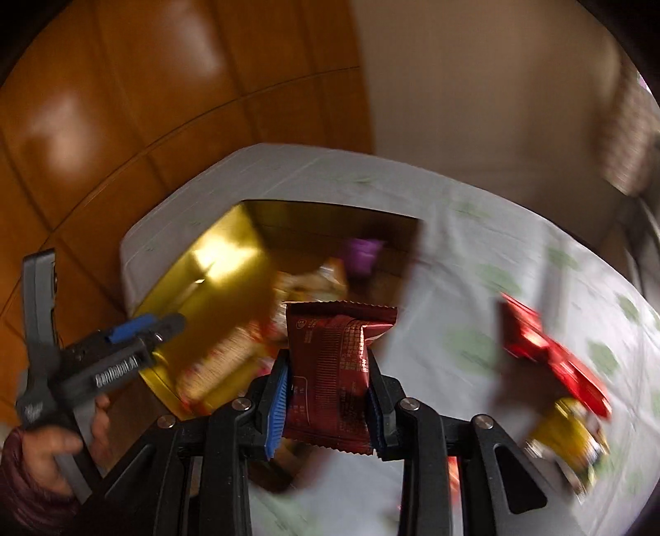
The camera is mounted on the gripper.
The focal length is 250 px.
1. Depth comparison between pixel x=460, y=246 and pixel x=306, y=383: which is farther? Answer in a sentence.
Pixel x=460, y=246 is the more distant one.
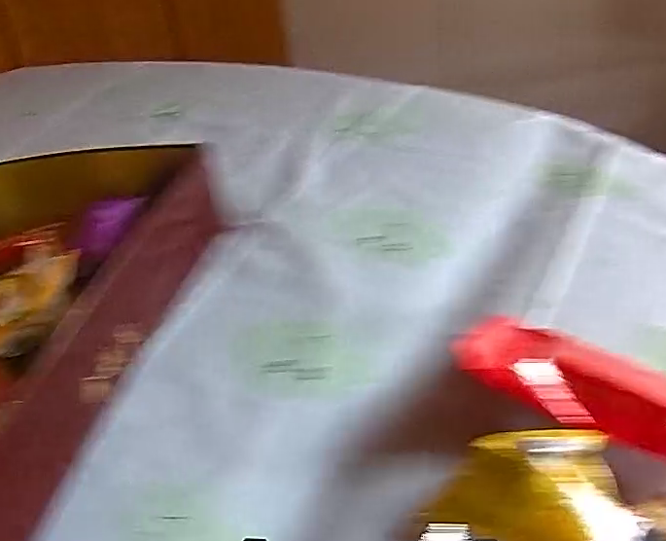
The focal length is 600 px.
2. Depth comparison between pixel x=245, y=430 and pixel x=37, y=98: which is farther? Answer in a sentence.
Pixel x=37, y=98 is the more distant one.
